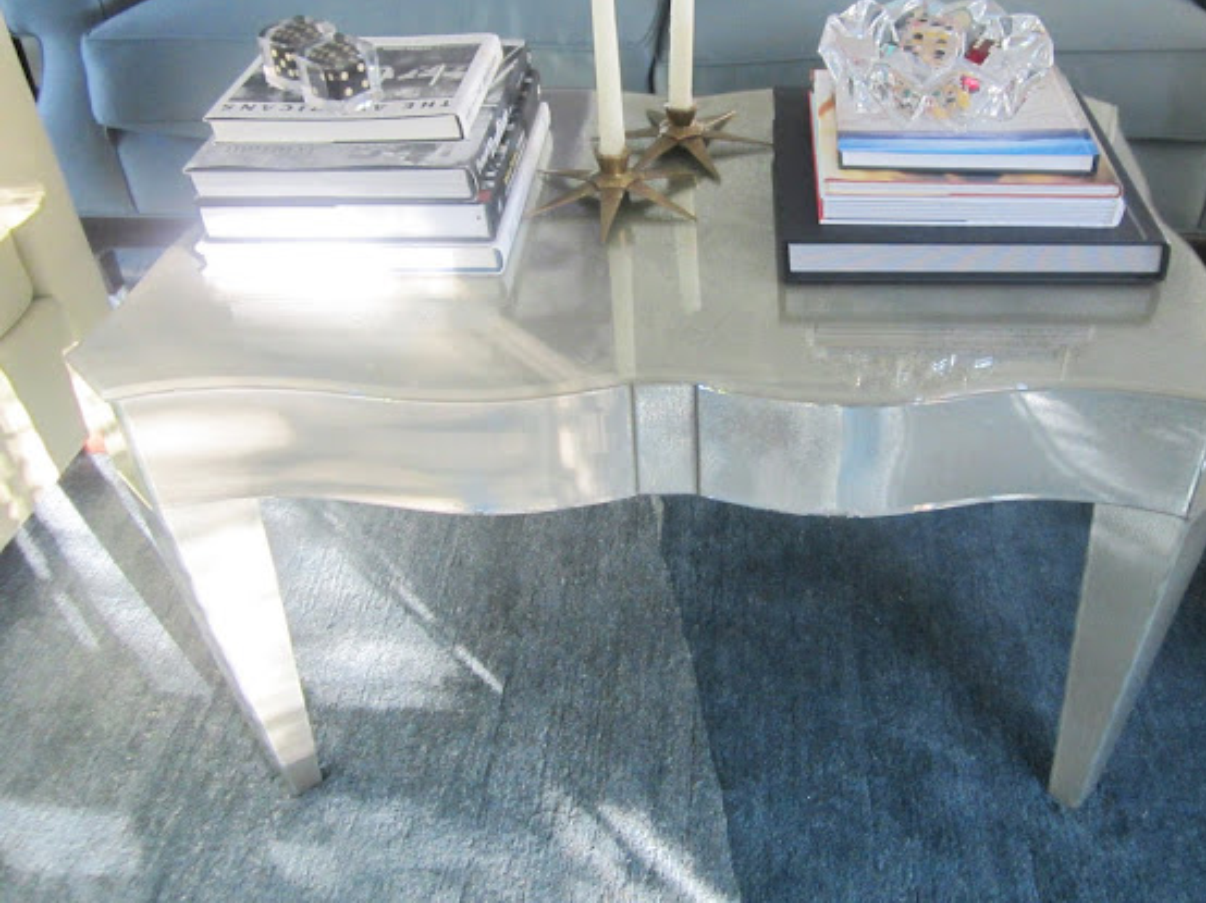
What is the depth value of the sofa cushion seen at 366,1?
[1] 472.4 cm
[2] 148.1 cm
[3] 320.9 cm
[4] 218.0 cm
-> 4
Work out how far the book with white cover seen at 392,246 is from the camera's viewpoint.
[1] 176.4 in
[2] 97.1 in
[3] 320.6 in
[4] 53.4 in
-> 4
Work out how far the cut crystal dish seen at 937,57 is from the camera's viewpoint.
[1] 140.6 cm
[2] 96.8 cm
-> 1
